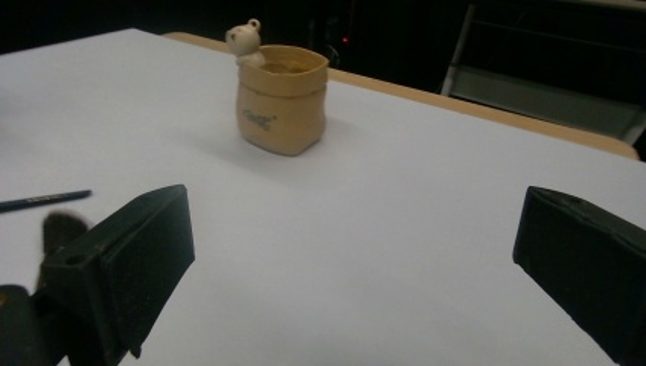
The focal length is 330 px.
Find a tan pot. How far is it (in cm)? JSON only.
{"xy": [281, 87], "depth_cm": 26.0}
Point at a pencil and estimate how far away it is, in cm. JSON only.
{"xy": [41, 199], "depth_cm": 24.0}
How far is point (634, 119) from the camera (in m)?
1.229
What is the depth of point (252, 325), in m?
0.174
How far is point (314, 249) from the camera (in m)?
0.217
